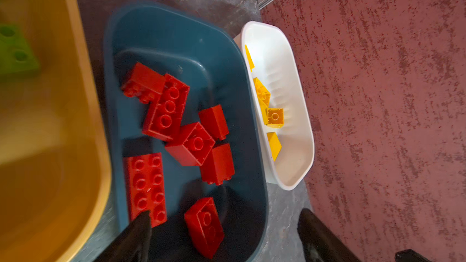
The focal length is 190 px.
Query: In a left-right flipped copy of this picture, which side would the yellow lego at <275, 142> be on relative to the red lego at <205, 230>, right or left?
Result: Left.
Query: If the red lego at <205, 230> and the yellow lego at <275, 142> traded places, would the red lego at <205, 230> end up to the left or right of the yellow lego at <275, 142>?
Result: Right.
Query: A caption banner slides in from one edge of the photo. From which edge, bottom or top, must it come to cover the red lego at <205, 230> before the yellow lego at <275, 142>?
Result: Bottom.
